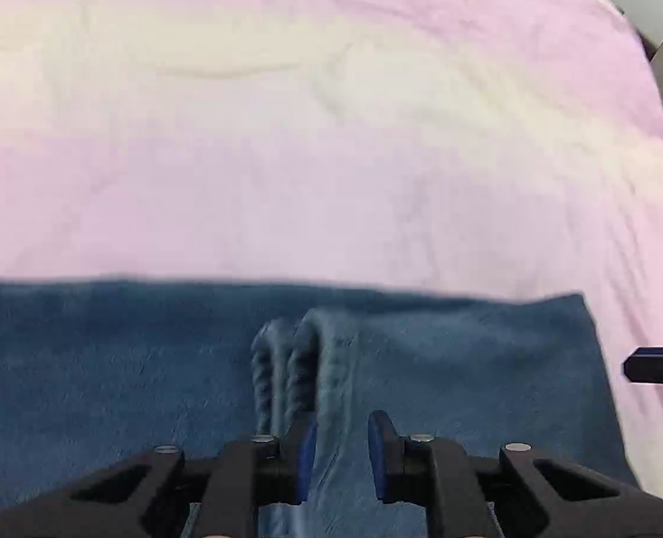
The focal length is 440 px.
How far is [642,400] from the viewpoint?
31.9 centimetres

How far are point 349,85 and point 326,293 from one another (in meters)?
0.217

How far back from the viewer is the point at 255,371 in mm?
217

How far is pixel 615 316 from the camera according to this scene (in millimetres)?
359

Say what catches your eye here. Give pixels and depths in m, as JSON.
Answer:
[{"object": "blue jeans", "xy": [109, 381], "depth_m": 0.186}, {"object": "pink bedsheet", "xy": [287, 157], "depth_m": 0.299}]

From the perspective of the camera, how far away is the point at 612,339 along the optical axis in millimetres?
344

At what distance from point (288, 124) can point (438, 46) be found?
293 mm

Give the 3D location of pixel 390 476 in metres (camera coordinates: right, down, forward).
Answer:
(0.014, 0.048, 0.093)

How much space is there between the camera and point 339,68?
0.381 metres

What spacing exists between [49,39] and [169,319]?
0.312 m

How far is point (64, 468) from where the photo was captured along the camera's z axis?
162 mm

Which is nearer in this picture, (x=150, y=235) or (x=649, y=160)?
(x=150, y=235)

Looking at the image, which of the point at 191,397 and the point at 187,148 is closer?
the point at 191,397

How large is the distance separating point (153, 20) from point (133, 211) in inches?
9.38

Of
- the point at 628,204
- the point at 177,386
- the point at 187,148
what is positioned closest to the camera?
the point at 177,386

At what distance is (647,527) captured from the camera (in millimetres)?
49

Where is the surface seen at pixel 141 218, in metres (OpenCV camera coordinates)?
(-0.113, -0.032, 0.241)

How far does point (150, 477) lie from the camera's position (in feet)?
0.251
